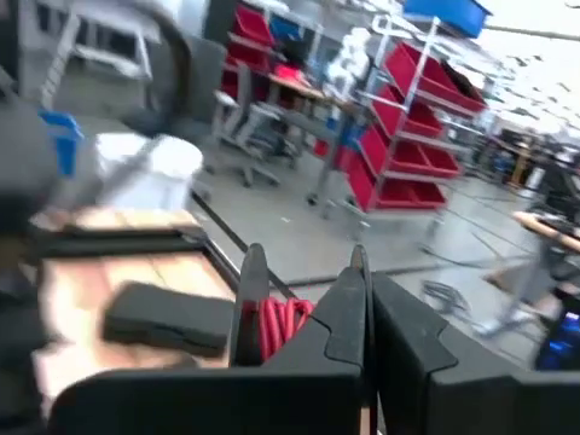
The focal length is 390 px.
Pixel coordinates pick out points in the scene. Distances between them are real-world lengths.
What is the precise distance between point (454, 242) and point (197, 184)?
8.196 ft

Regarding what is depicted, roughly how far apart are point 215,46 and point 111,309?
283.6cm

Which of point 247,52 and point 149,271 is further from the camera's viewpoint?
point 247,52

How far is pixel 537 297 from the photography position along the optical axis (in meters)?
2.656

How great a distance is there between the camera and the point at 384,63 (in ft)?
10.199

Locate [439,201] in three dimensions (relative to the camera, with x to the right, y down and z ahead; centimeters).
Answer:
(141.3, -15.5, 358.6)

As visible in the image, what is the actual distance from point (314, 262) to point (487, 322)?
1.196 metres

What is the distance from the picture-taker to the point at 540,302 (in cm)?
273.4

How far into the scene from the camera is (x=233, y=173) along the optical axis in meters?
3.909

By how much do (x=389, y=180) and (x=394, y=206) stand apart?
220 mm

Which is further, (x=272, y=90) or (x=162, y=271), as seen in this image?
(x=272, y=90)

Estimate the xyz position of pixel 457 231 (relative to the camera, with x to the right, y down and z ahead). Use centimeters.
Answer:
(184.2, 15.3, 414.6)

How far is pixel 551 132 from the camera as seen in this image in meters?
4.625

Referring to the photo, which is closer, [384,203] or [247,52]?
[384,203]

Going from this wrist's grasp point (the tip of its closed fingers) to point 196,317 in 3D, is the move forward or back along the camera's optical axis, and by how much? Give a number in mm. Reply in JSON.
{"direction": "forward", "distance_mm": 416}

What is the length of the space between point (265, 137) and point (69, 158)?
2.114 metres

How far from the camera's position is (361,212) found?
321.3cm

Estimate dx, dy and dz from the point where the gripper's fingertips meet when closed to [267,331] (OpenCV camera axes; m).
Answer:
(-0.027, 0.009, -0.009)

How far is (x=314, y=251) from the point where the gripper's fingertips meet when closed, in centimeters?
266.7

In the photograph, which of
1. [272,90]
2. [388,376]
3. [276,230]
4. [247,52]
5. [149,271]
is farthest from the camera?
[247,52]

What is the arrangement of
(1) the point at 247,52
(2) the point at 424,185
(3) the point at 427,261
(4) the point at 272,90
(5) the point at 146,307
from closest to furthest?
(5) the point at 146,307
(3) the point at 427,261
(2) the point at 424,185
(4) the point at 272,90
(1) the point at 247,52

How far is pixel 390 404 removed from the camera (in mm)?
76

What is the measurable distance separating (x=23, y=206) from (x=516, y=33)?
5.832 metres

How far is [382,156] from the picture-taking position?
3052 mm

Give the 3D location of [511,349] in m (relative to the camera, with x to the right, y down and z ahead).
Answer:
(1.314, 0.786, 2.188)

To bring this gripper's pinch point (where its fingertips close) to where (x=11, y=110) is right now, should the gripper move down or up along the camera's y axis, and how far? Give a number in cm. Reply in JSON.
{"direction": "up", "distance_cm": 6.6}

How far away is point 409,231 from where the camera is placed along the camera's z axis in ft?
12.189
